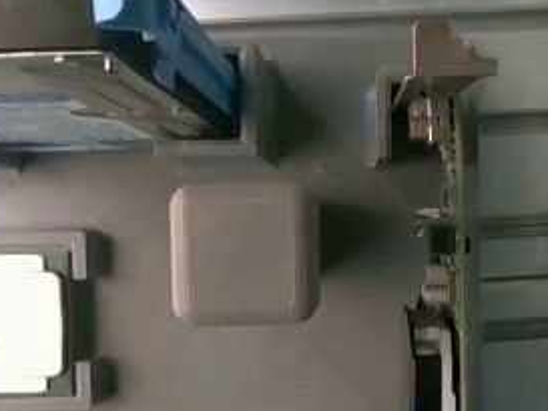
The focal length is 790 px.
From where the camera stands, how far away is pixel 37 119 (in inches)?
8.92

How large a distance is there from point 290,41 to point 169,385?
0.138 m

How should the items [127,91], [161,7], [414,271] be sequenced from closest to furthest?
[161,7] < [127,91] < [414,271]

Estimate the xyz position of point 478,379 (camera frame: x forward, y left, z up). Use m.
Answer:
(0.289, -0.077, -0.066)

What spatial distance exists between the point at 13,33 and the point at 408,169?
0.172m

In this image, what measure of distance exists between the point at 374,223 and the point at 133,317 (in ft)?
0.318

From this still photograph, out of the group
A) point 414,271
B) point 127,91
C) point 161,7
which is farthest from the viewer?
point 414,271

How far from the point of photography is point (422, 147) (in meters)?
0.266

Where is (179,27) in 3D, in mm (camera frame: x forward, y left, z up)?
(186, 21, 40)

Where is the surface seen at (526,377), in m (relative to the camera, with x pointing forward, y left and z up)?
(0.293, -0.097, -0.067)

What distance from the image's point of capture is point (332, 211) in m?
0.299

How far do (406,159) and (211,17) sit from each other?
3.63 inches

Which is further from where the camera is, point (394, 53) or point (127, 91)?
point (394, 53)

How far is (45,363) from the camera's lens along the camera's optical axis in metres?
0.293

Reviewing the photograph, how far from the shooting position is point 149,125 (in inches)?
9.60

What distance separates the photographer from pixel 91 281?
30.7cm

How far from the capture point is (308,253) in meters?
0.162

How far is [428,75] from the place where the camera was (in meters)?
0.176

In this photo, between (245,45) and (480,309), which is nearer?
(245,45)

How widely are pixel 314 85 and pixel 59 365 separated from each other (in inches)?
5.43

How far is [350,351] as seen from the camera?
29.7 centimetres

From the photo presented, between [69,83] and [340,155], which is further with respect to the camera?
[340,155]

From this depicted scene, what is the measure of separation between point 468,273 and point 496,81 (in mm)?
107
